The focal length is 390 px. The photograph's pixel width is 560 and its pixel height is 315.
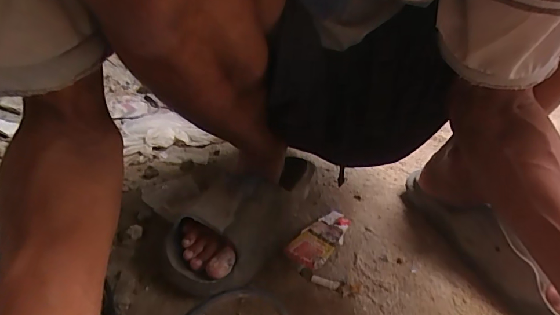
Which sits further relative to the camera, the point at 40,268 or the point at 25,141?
the point at 25,141

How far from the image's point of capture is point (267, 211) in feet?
1.63

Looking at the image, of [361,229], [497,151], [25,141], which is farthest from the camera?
[361,229]

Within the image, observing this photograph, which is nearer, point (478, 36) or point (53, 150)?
point (53, 150)

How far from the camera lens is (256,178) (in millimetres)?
500

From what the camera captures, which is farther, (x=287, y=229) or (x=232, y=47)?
(x=287, y=229)

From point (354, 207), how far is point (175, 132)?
0.39 metres

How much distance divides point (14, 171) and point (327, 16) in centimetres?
26.8

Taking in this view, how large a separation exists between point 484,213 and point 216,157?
45.2 cm

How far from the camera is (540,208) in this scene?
32.3cm

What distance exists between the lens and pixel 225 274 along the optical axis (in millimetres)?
433

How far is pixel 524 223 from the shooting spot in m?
0.34

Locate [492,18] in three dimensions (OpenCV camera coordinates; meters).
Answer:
(0.161, -0.105, 0.293)

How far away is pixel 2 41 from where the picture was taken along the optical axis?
0.23 m

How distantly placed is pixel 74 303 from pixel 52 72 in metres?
0.15

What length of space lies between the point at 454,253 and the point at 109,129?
1.426 feet

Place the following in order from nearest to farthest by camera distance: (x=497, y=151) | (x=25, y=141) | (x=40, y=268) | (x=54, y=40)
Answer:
(x=40, y=268), (x=54, y=40), (x=25, y=141), (x=497, y=151)

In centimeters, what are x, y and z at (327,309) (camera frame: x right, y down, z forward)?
(5.1, 16.5, 41.9)

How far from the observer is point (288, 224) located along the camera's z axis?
52.8cm

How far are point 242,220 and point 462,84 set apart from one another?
284 mm

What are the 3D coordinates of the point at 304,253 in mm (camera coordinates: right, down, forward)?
(32, 124, 495)

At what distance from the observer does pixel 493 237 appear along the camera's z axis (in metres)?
0.46

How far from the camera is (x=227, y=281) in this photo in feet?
1.41
